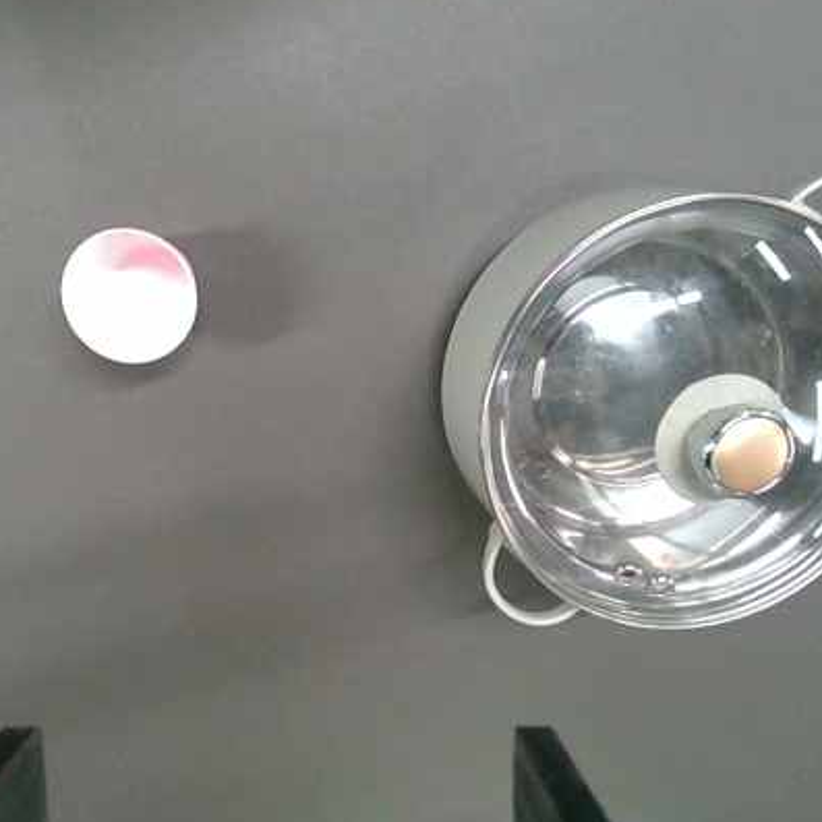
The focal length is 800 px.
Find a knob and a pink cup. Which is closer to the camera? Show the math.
Knob: at (746, 454), depth ~ 39.0 cm
Pink cup: at (127, 292), depth ~ 52.8 cm
Depths: 39.0 < 52.8
Answer: knob
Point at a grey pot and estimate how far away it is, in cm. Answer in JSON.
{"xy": [475, 421], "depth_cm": 46.6}
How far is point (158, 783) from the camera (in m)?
0.657
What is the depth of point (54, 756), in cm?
64.6
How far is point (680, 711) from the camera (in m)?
0.650
